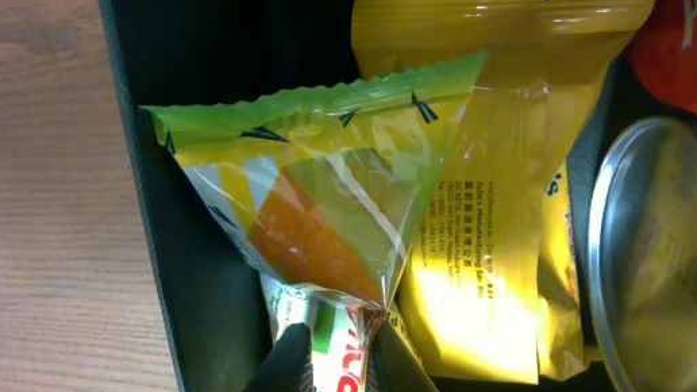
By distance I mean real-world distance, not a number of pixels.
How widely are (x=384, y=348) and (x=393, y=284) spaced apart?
1.2 cm

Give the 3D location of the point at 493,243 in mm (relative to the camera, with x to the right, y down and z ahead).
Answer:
(35, 12, 108)

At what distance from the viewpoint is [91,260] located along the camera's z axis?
174 mm

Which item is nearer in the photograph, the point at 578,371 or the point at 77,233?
the point at 578,371

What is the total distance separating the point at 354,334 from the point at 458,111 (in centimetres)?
4.9

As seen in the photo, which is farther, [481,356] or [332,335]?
[481,356]

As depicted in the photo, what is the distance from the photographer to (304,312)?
9.4cm

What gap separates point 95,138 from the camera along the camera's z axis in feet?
0.51

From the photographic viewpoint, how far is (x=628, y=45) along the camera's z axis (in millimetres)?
106

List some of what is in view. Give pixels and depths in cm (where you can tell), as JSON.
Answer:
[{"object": "metal-ended can", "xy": [667, 277]}, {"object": "yellow packet", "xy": [497, 184], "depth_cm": 10.5}, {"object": "green-and-orange packet", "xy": [324, 184], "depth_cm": 7.3}]

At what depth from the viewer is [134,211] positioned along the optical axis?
162mm

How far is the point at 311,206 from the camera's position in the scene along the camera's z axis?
7.4cm

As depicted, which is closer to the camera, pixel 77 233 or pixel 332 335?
pixel 332 335

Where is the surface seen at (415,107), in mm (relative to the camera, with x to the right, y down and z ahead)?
(12, -15, 77)

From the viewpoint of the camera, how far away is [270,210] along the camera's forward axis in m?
0.07

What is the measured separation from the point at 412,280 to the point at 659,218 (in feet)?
0.20

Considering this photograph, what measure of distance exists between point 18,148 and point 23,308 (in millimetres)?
77

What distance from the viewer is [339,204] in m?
0.07
